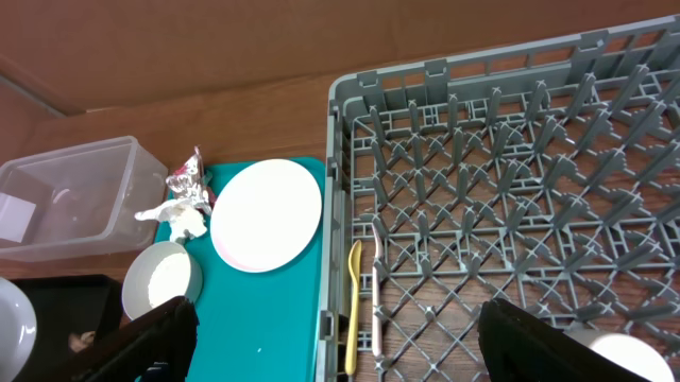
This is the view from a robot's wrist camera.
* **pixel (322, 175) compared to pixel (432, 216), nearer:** pixel (432, 216)
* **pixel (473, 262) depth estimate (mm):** 412
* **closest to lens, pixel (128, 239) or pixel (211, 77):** pixel (128, 239)
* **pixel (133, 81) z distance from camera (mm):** 731
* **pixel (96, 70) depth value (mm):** 712
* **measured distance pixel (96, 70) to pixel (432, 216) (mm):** 737
